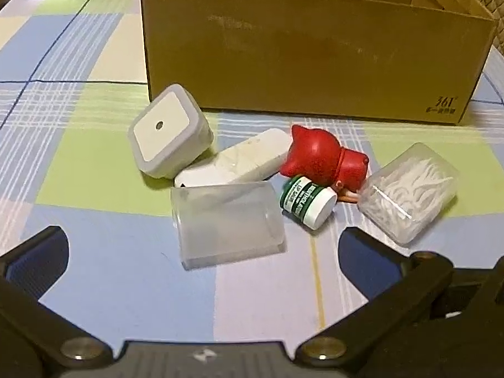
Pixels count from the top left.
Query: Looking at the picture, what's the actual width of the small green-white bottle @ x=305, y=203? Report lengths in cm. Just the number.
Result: 4.0
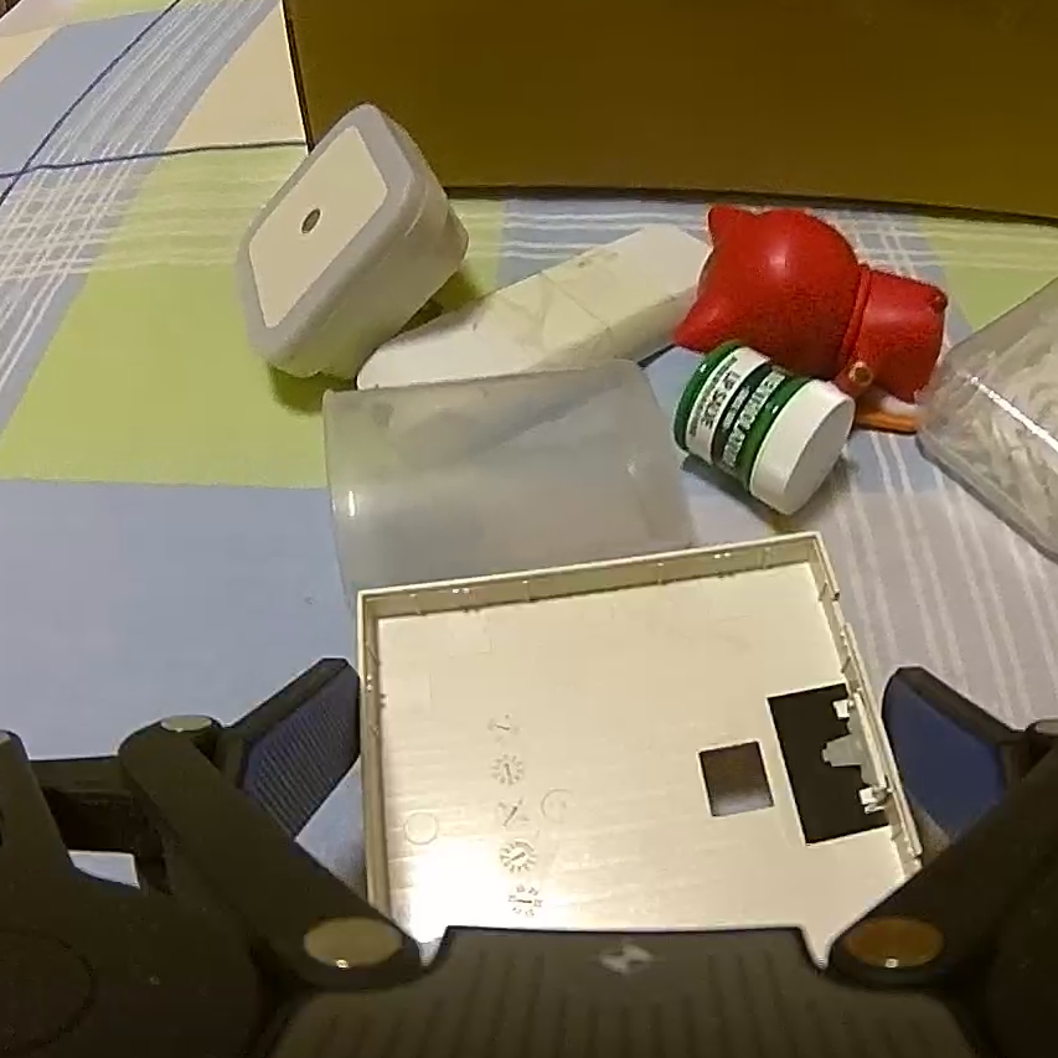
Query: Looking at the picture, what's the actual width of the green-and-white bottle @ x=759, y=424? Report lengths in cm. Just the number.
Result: 3.8
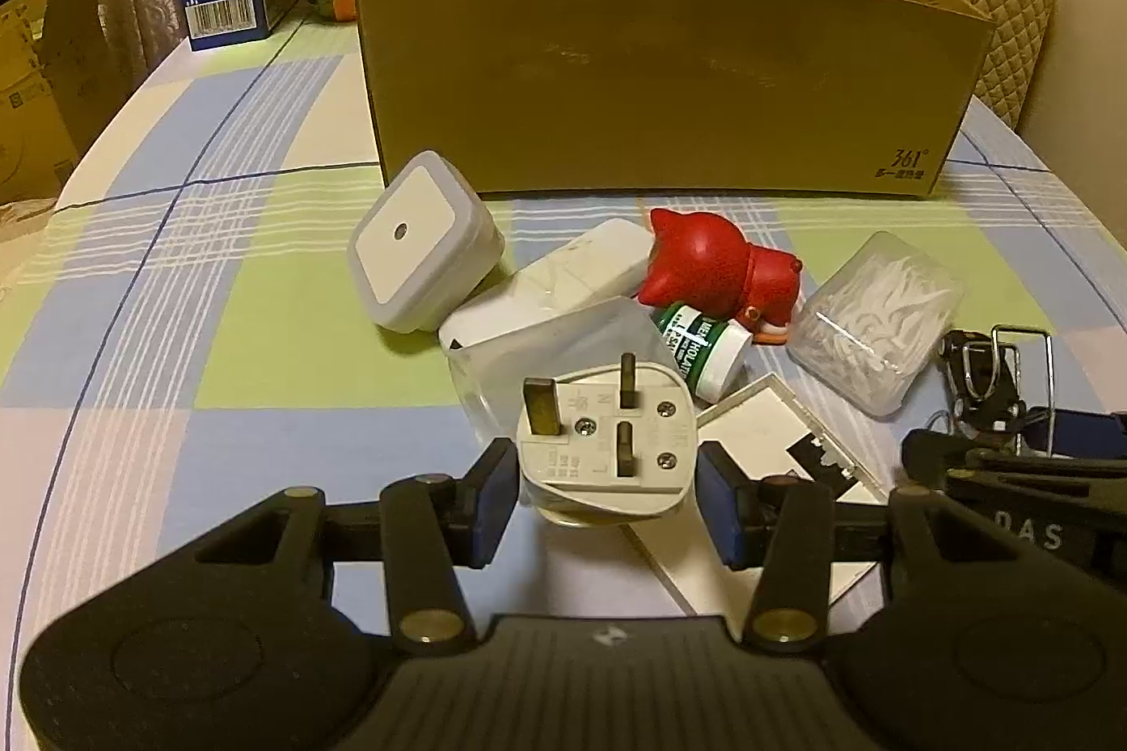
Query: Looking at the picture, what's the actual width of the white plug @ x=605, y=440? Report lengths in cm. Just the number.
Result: 4.8
